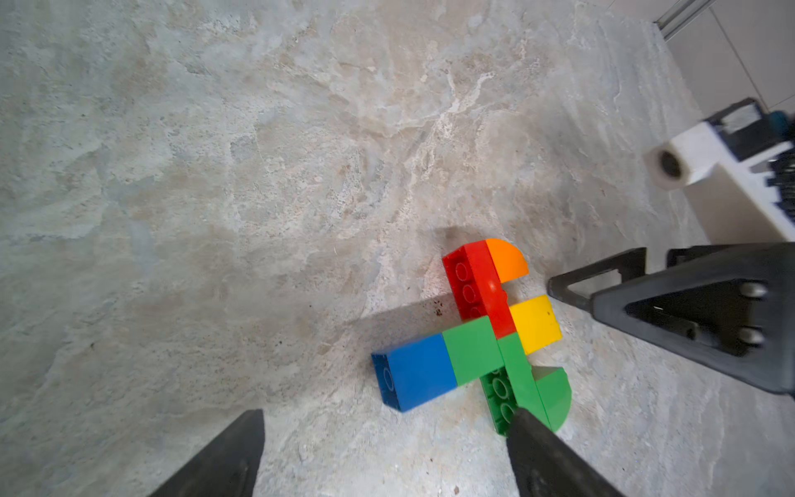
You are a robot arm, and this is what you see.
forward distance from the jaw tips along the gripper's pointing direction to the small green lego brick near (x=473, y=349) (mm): 70
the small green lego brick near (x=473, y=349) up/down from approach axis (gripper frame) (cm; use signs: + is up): -3.7
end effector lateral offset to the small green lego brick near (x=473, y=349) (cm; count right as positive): +5.5
